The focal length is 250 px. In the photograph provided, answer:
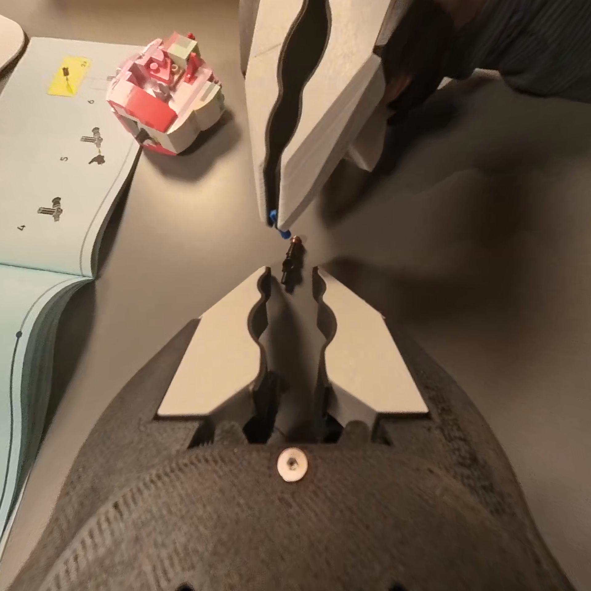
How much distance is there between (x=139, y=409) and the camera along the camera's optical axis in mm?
64

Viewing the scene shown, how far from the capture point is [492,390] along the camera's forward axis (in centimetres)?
13.7

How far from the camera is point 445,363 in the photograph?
141mm

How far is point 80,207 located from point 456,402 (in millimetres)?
226

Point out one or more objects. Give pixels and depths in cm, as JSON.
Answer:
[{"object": "open booklet", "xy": [54, 153], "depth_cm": 17.9}, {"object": "grey desk", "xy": [198, 198], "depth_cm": 17.0}]

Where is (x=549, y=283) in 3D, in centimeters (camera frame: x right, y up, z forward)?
(15.3, 0.8, 15.0)

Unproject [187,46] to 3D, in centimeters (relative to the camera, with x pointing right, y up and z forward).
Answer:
(-6.9, 15.9, 15.9)

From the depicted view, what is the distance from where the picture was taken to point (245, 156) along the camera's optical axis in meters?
0.177

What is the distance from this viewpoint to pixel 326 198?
0.167 meters

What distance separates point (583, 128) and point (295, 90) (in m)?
0.216

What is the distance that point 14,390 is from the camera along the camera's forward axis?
12.5 centimetres

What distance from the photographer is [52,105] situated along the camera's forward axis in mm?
191

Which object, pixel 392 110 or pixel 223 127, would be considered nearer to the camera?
pixel 392 110

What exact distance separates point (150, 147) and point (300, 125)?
14.2 cm

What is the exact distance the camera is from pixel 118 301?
0.154 meters

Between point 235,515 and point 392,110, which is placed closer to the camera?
point 235,515

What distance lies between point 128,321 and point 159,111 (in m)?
0.130

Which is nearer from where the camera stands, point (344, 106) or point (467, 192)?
point (344, 106)
